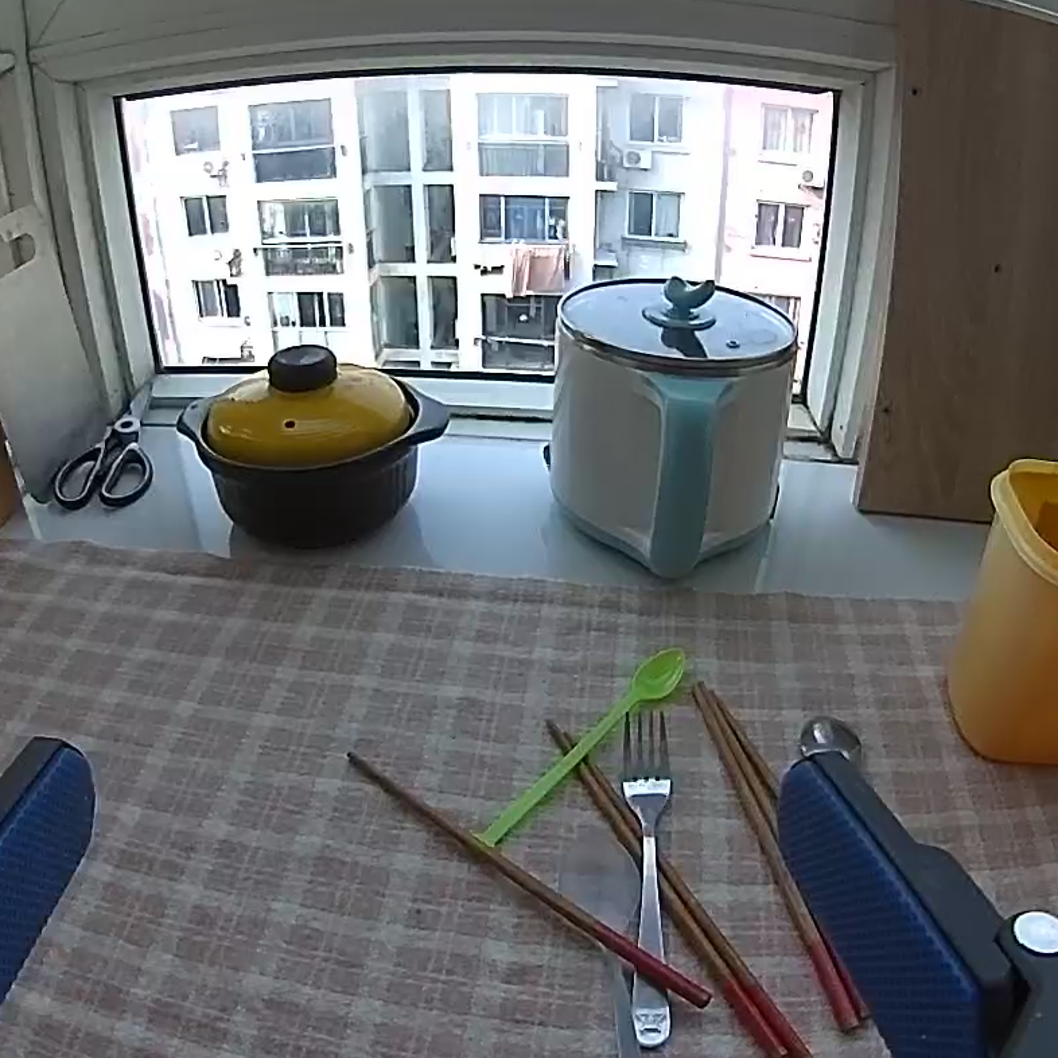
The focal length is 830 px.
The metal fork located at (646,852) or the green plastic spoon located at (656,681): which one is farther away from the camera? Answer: The green plastic spoon, it's more distant.
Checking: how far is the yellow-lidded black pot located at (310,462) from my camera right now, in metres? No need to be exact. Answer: Somewhere near 0.54 metres.
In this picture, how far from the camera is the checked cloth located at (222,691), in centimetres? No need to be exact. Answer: Roughly 46 centimetres.
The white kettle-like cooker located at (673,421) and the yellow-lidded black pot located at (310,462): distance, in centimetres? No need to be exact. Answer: Close to 23 centimetres.
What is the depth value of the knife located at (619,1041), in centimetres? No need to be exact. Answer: Depth: 28 centimetres.
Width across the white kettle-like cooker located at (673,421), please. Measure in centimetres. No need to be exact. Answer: It's about 16 centimetres across.
